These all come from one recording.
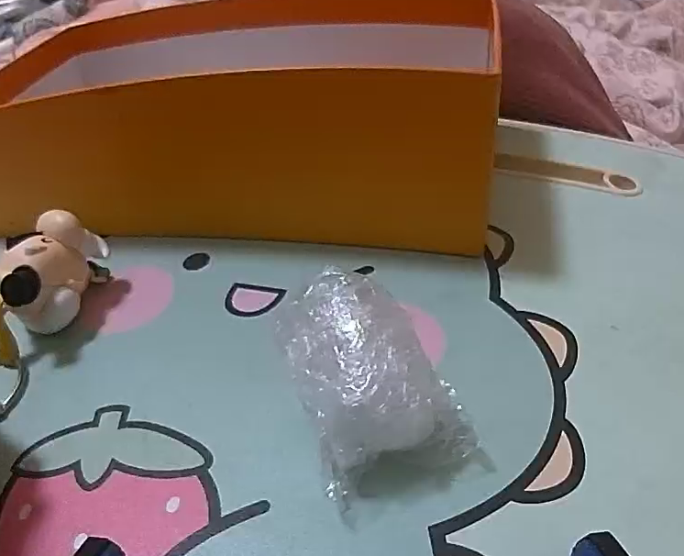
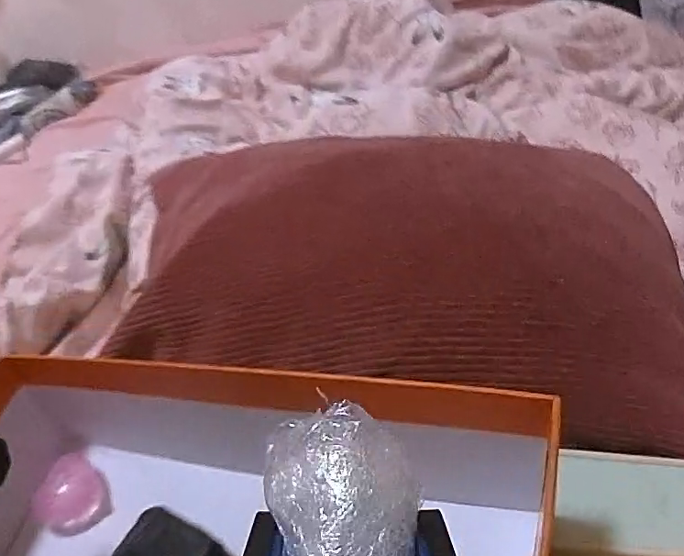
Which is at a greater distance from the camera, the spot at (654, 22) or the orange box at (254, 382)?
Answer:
I think the spot at (654, 22).
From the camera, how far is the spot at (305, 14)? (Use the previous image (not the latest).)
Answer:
It's about 0.262 m away.
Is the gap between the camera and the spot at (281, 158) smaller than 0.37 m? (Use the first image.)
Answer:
yep
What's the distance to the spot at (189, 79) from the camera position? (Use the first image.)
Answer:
I'd estimate 0.165 m.
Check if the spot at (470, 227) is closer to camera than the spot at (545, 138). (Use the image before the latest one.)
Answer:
yep
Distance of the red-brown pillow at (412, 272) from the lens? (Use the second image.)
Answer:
0.220 m.
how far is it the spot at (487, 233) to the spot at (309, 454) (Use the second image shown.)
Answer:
About 0.141 m.
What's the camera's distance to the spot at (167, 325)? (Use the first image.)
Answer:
It's roughly 0.172 m from the lens.
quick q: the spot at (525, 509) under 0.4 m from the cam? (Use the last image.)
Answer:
yep
